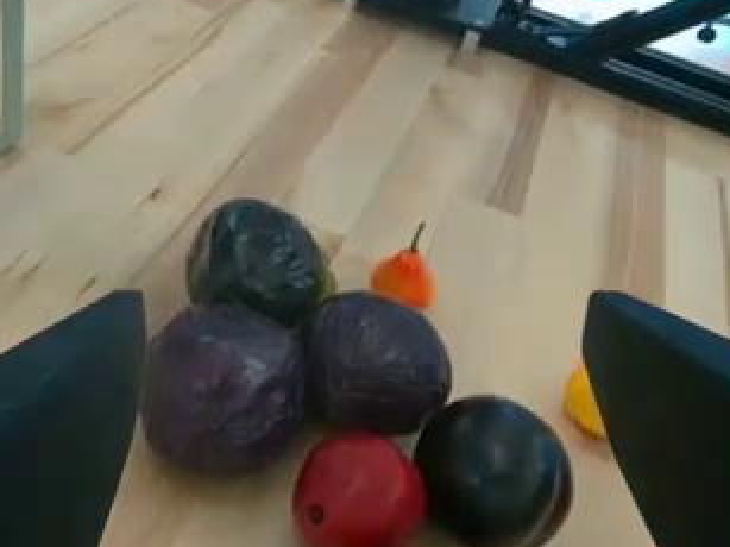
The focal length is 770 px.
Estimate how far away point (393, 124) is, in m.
0.53
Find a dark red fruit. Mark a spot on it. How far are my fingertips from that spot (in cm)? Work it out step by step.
Where the fingertips would meet: at (381, 325), depth ~ 11.0 cm
Dark red fruit: at (360, 491), depth ~ 26.2 cm
Forward = object depth - fingertip depth = 26.2 - 11.0 = 15.2 cm
Right of the fingertips ~ 0.7 cm
Down from the fingertips ~ 8.3 cm
Total distance = sqrt(forward**2 + right**2 + down**2) = sqrt(15.2**2 + 0.7**2 + 8.3**2) = 17.3 cm
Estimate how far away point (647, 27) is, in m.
0.62
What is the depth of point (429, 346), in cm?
30.8
